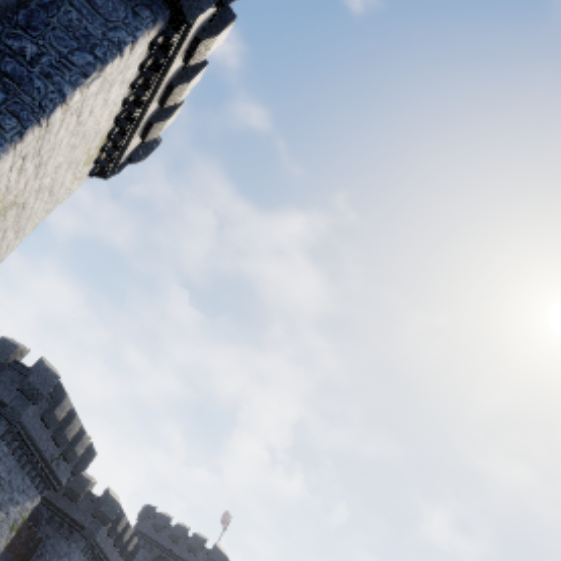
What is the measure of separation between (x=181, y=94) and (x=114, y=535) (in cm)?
4218

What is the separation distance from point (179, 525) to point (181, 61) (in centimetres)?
6816

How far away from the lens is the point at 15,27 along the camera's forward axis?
45.3 feet

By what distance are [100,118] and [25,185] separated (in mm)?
3186

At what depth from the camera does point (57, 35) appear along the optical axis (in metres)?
14.3

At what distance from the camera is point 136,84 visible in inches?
714

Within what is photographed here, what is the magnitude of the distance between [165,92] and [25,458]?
84.6ft

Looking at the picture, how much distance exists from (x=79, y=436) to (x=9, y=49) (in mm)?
31723

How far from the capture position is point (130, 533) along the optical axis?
56.3 meters

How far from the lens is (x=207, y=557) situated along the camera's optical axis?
249 feet

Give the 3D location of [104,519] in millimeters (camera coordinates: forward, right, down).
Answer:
(51036, -13462, 17119)

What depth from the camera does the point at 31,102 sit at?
13.5 meters

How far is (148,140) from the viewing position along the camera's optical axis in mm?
25659

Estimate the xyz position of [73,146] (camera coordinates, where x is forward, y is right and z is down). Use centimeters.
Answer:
(1797, -607, -395)

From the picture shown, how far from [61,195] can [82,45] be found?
27.7 feet

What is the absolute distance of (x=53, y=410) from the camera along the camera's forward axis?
1438 inches

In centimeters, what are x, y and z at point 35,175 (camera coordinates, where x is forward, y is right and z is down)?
(1658, -663, -287)

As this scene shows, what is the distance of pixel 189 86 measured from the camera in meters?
21.2
